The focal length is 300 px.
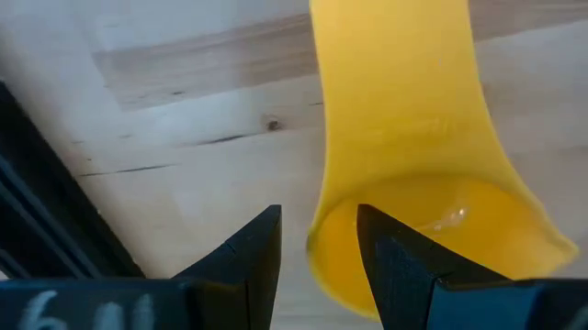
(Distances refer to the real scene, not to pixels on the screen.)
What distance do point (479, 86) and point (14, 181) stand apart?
0.613 feet

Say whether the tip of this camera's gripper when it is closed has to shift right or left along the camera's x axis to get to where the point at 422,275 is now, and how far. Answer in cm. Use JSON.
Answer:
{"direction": "right", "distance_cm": 1.7}

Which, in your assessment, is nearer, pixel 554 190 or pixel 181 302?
pixel 181 302

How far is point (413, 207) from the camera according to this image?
12.6 centimetres

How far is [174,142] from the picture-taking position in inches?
5.24

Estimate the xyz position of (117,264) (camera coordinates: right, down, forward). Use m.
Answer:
(-0.106, 0.058, 0.176)

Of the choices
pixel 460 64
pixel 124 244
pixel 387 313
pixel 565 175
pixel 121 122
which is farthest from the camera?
pixel 124 244

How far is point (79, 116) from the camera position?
0.134 m

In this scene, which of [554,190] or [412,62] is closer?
[412,62]

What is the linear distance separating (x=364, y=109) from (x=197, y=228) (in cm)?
12.4

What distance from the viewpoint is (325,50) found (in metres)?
0.066

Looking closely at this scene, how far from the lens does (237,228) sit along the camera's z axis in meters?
0.156

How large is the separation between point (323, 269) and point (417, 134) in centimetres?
5.8

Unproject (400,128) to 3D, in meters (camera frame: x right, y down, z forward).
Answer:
(0.024, -0.009, 0.070)

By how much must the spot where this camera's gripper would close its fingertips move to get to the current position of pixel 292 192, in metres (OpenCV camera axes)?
(-0.012, -0.008, 0.027)

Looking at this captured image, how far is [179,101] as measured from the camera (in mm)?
121

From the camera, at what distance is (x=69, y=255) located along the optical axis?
16.3 cm

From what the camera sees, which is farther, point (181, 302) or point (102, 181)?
point (102, 181)

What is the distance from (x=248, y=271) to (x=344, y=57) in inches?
1.98

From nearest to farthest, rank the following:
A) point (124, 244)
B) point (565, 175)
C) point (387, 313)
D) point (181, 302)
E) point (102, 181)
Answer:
point (181, 302)
point (387, 313)
point (565, 175)
point (102, 181)
point (124, 244)

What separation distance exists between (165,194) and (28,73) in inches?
3.02

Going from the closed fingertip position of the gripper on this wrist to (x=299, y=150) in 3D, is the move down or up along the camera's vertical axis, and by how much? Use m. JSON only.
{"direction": "up", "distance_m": 0.026}

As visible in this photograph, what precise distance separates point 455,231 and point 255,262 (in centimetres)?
9.2

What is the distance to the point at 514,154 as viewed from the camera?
0.360ft

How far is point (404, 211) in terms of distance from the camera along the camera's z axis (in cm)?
12.7

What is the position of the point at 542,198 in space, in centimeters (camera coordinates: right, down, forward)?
(9.8, 1.2, 11.7)

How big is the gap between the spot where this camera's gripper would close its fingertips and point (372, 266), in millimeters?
26
